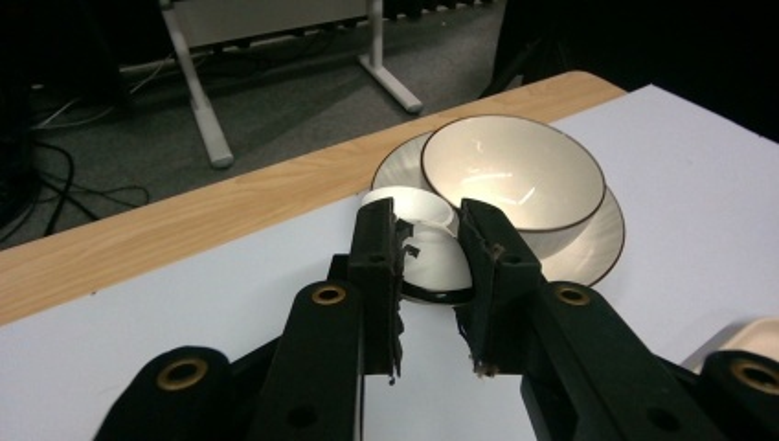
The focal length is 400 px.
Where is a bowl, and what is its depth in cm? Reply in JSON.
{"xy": [504, 160], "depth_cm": 29.7}
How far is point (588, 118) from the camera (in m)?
0.425
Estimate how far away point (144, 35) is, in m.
1.666
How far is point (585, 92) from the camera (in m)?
0.498
